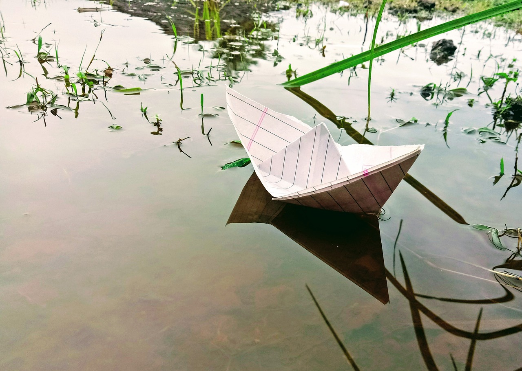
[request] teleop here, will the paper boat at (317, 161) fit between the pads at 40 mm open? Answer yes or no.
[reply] no
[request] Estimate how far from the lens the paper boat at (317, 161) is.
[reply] 489 mm
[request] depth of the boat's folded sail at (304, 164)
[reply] 498 mm
